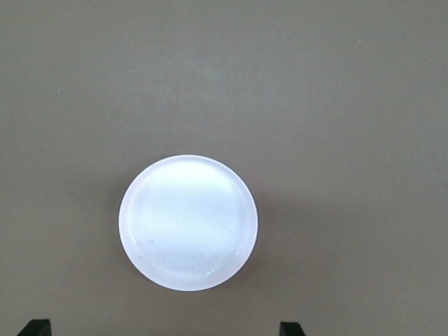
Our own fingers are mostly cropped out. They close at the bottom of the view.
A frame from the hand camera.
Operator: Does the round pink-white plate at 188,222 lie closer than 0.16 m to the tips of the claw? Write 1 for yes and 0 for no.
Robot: 0
